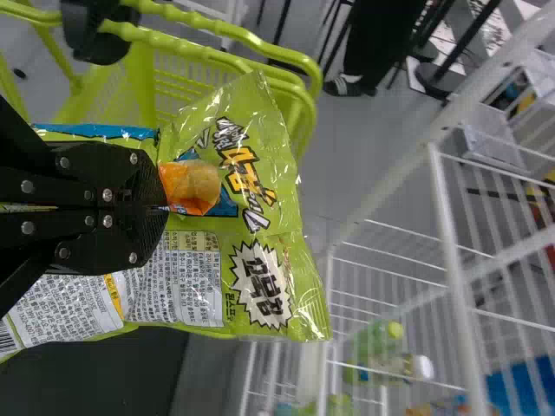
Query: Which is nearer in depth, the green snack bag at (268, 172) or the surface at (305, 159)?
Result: The green snack bag at (268, 172).
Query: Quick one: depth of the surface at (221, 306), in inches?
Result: 8 in.
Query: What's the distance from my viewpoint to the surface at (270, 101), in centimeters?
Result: 21 cm.
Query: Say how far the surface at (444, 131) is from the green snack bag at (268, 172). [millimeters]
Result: 234 mm.
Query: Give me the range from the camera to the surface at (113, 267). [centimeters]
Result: 13 cm.
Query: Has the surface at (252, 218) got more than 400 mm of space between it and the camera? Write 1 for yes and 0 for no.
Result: 0
